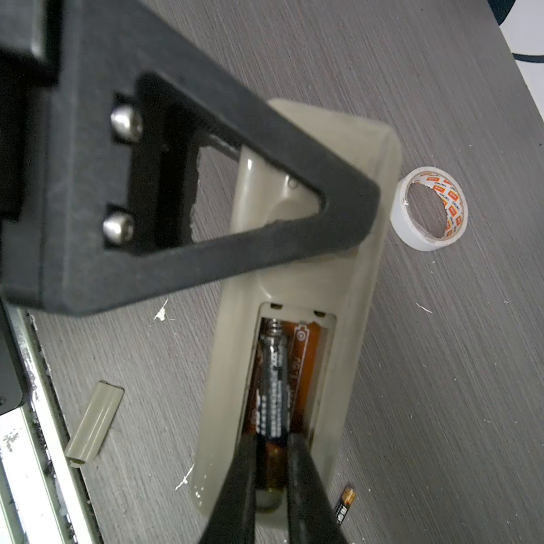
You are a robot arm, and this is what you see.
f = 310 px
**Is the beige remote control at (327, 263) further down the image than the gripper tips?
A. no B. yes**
A

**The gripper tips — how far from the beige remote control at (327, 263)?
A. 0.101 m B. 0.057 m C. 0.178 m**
B

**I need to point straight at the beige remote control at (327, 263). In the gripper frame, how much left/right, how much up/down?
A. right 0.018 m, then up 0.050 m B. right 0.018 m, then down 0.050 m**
A

